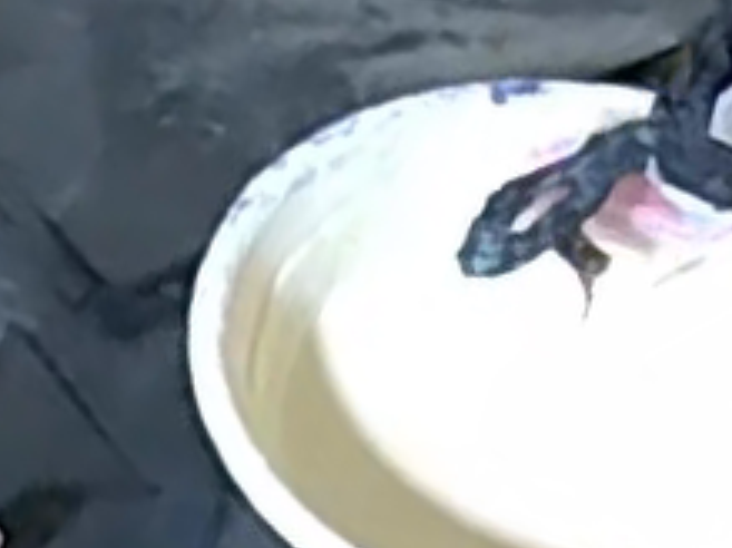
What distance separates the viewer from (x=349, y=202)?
1.989 feet

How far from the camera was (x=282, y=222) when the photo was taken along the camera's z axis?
1.930ft

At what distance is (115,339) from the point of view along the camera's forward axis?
0.623 meters

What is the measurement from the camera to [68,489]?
0.578m

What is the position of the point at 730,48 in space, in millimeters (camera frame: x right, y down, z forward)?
(79, -49, 458)

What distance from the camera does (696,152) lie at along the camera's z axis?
0.479 metres

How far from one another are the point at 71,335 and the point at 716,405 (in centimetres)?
19.2

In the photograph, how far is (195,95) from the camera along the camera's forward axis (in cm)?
69.4

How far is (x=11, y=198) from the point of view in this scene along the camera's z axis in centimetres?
65.4

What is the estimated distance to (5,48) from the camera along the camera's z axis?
698 mm

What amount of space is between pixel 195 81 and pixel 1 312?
120 millimetres

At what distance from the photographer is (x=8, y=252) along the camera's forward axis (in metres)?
0.641

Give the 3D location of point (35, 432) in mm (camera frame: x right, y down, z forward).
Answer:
(-95, 46, 590)

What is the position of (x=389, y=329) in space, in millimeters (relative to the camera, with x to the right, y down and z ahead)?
(7, 16, 603)

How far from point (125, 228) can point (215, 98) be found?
2.65 inches

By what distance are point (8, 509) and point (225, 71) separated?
19.9 centimetres

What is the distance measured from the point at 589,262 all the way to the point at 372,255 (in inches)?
3.43
